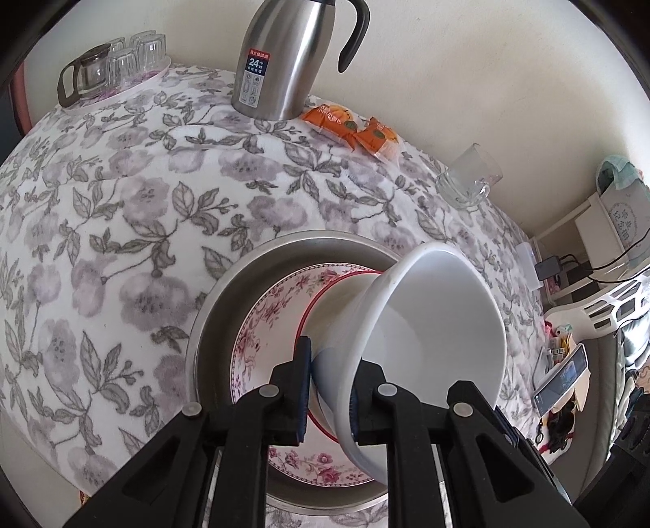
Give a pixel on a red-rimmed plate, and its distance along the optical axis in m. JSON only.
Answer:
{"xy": [325, 301], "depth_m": 0.148}

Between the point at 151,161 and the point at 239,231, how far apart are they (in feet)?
0.54

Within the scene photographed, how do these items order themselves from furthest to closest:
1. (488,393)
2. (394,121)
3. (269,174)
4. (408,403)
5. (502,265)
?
(394,121) > (502,265) > (269,174) > (488,393) > (408,403)

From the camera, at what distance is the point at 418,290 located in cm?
13.9

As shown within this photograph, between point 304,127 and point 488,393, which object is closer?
point 488,393

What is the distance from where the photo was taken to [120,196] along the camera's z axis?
0.21 m

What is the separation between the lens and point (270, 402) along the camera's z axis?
71 millimetres

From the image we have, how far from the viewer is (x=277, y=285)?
0.586 ft

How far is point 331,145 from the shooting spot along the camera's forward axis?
34.8 centimetres

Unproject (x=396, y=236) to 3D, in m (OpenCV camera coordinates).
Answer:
(0.097, -0.058, 0.322)

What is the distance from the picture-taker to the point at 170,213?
0.739ft

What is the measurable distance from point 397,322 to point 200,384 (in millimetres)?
135

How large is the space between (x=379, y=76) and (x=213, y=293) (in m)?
0.49

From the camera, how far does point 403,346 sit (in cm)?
15.7

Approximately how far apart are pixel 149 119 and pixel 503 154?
717 millimetres

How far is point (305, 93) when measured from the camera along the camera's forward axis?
1.050 ft

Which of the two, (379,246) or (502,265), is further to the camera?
(502,265)

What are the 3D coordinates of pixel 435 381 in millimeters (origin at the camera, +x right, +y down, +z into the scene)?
(75, 68, 146)
